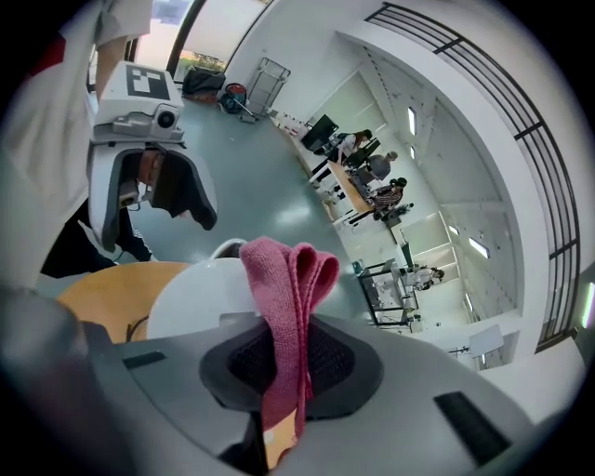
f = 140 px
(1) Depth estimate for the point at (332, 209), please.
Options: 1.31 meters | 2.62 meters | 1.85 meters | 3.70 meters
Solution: 2.62 meters
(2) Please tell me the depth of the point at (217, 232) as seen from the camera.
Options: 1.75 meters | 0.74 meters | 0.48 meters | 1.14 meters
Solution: 1.14 meters
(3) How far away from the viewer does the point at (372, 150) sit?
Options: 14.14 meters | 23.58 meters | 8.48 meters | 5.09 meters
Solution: 5.09 meters
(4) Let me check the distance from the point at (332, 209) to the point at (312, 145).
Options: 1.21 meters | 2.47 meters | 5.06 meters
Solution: 2.47 meters
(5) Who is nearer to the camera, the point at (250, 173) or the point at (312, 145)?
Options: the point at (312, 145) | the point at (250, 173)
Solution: the point at (250, 173)
